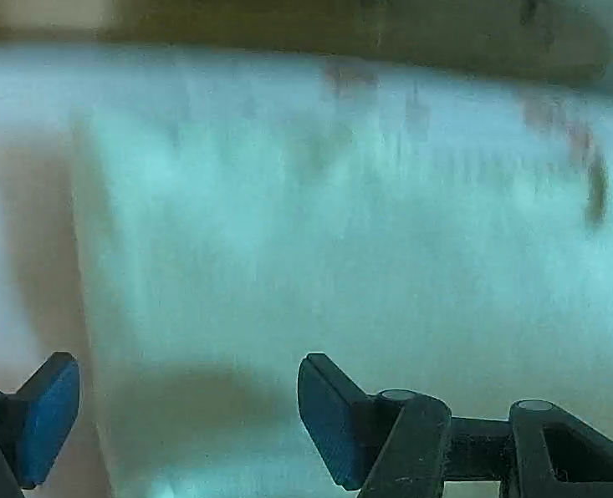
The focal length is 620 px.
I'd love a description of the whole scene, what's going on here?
A dark gripper with blue pads on its fingers reaches in from the bottom of a blurry scene. Beyond it is a wide, pale teal surface with faint reddish marks near its upper part. A brownish strip runs across the top, and a pinkish-brown area lies on the left.
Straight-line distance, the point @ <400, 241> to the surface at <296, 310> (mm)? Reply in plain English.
Somewhere around 56 millimeters.
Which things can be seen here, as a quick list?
Gripper fingers, a pale teal surface, a brownish strip
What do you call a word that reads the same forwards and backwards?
A palindrome
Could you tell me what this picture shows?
It is a blurry view past a gripper's open fingers toward a broad, pale blue-green surface with a brownish band along the top.
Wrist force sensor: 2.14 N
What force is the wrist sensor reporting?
The wrist sensor is reporting 2.14 N.
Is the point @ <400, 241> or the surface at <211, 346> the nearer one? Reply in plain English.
The surface at <211, 346> is nearer.
